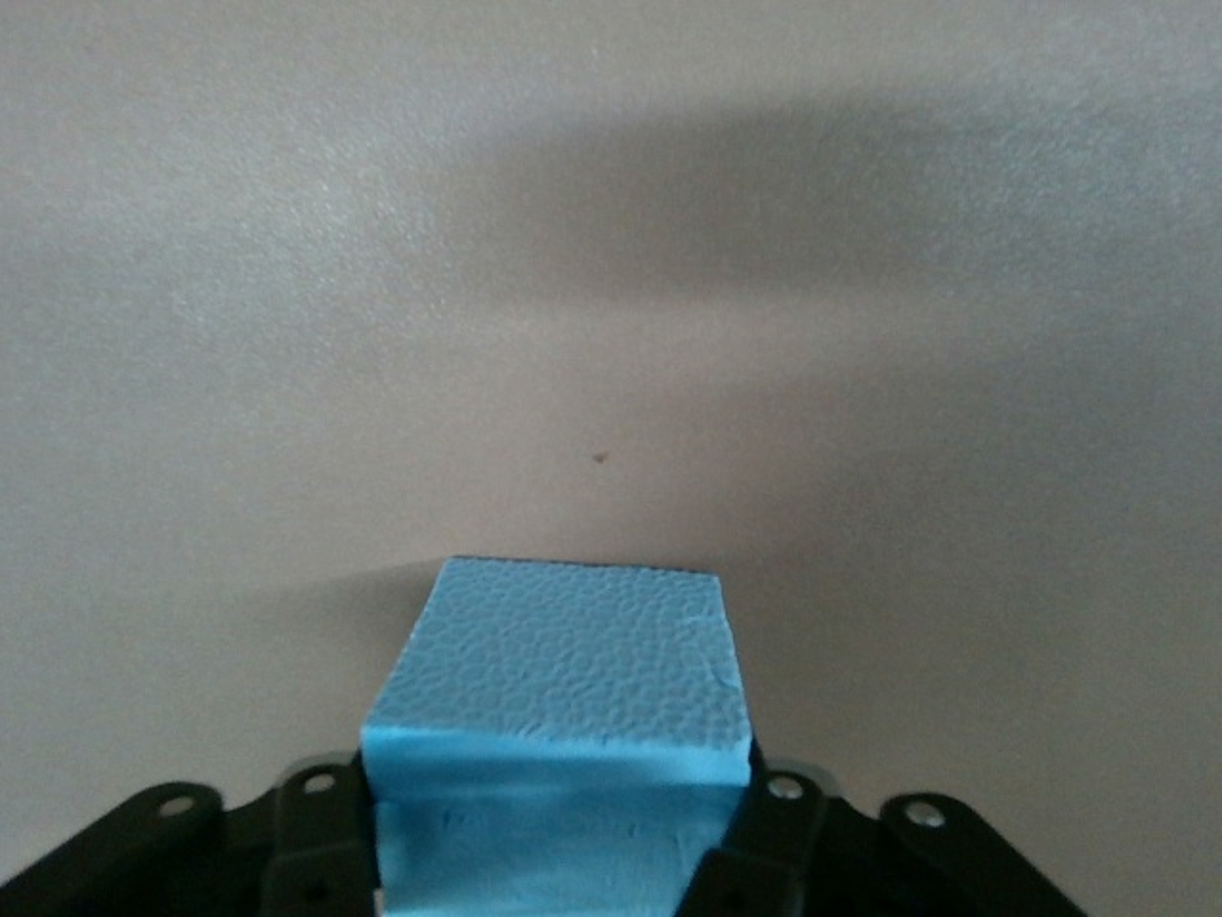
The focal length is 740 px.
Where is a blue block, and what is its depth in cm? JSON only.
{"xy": [558, 730], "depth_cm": 10.9}
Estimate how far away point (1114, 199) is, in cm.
13.0
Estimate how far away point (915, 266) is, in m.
0.134
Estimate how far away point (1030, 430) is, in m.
0.143
